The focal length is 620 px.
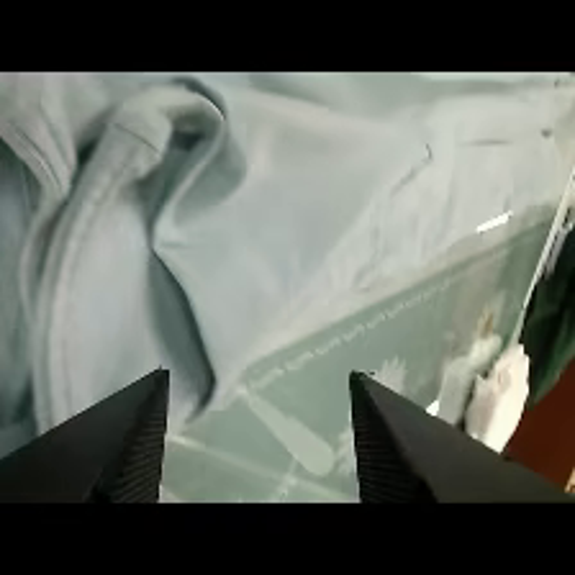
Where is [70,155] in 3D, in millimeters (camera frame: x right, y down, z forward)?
(-67, -48, 209)

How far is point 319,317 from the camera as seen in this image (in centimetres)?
39.9

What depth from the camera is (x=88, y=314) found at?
242 mm

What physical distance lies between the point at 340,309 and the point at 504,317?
49.2 centimetres

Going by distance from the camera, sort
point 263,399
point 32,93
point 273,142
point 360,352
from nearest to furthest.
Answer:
1. point 32,93
2. point 273,142
3. point 263,399
4. point 360,352

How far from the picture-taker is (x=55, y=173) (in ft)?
0.679

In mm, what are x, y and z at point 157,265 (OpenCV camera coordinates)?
(-47, -14, 263)

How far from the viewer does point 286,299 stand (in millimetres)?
357

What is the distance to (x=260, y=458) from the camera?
1.329 ft

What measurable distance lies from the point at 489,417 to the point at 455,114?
1.860 feet

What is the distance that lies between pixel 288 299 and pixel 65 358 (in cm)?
15.2

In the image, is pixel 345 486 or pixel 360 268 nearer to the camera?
pixel 360 268

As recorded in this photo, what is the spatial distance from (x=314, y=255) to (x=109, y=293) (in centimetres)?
15.1

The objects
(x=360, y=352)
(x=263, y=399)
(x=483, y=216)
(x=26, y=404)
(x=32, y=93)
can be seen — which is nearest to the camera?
(x=32, y=93)

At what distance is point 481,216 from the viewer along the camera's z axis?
590mm

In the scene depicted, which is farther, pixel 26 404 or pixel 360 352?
pixel 360 352

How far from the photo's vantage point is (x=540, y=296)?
97.1cm

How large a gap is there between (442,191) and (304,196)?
198mm

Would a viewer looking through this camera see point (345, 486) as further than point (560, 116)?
No

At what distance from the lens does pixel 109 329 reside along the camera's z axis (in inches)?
10.01

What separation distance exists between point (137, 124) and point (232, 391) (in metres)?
0.170

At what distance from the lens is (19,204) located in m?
0.201

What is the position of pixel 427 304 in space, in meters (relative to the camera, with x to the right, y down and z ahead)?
(0.145, 0.006, 0.561)
